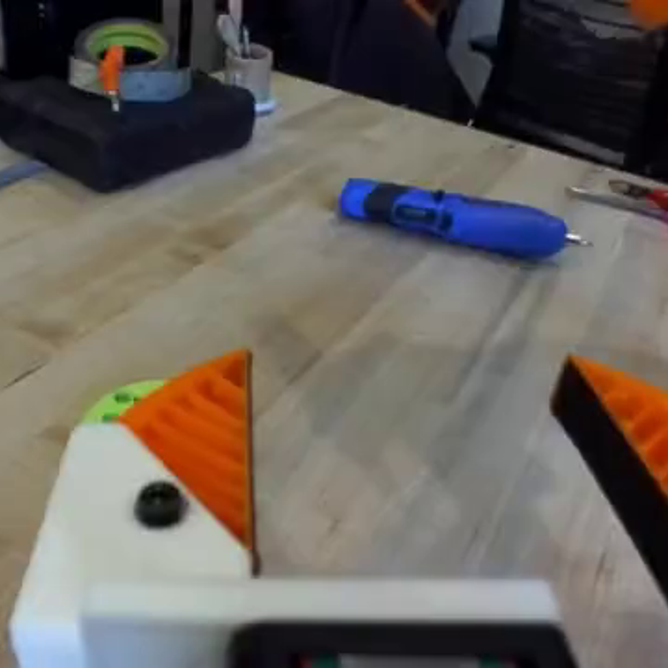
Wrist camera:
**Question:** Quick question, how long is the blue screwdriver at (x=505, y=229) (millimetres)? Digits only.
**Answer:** 248

